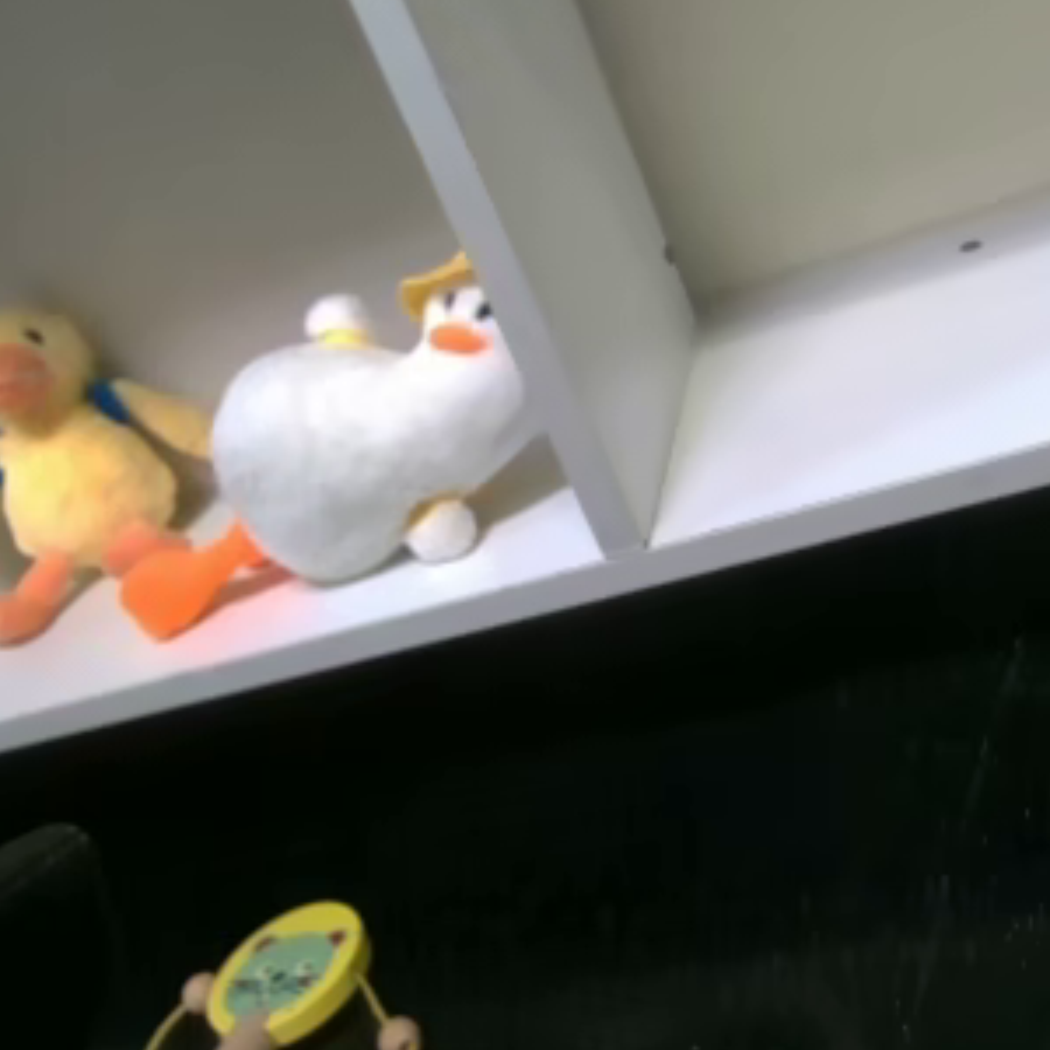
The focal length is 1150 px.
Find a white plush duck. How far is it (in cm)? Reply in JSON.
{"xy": [362, 432], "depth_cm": 34.2}
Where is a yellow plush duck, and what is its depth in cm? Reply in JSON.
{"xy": [68, 463], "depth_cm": 44.6}
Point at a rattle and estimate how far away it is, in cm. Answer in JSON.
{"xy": [292, 974], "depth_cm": 34.0}
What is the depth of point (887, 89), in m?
0.439
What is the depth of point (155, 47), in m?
0.417
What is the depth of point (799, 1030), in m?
0.276
